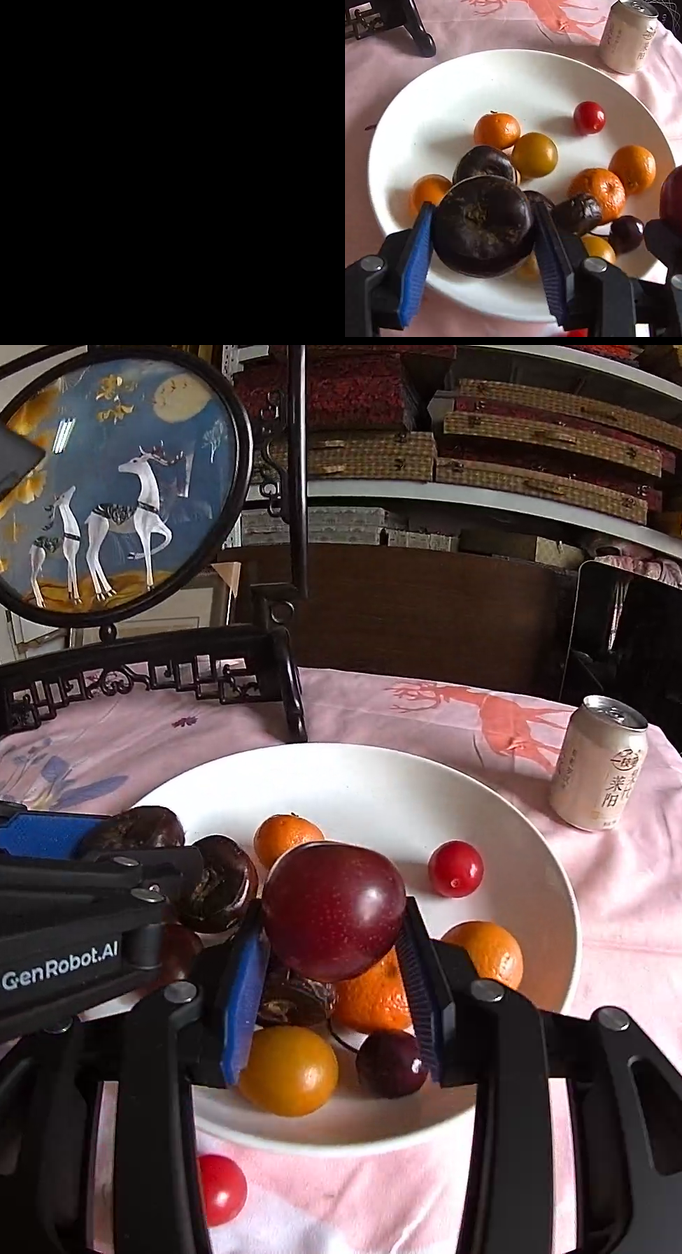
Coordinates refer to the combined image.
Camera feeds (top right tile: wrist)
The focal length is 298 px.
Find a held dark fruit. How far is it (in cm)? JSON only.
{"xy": [483, 225], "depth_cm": 10.6}
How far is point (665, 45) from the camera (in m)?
0.399
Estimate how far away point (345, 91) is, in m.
0.304
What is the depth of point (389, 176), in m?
0.216
